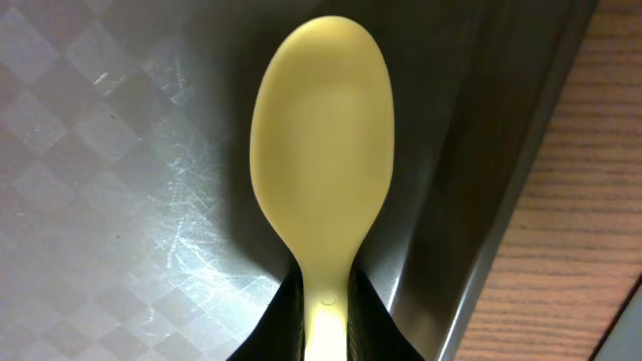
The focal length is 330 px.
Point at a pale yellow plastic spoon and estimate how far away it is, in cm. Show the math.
Position in the image: (321, 140)
Edges: (253, 188), (388, 188)
Size in the image = 388 - 253 = 135 px
Actual size ≈ 3.2 cm
Distance from the camera = focal length · actual size / size in the image = 330 · 3.2 / 135 = 7.8 cm
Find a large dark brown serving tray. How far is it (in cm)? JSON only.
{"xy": [100, 150], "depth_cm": 8.4}
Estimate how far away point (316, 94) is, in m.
0.07
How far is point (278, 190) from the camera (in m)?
0.08
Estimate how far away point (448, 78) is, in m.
0.08
